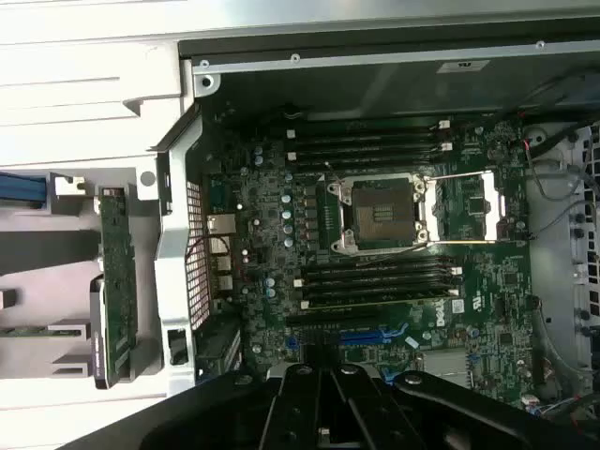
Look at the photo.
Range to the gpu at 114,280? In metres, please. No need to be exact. About 0.30 m.
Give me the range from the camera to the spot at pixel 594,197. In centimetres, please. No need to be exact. Estimated at 35 cm.
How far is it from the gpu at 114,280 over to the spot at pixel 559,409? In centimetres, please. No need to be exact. roughly 41 cm
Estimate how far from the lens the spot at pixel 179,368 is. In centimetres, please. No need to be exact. I'd say 20 cm.
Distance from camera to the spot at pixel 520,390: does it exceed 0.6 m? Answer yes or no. no
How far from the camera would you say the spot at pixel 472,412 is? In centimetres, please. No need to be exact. Estimated at 9 cm.
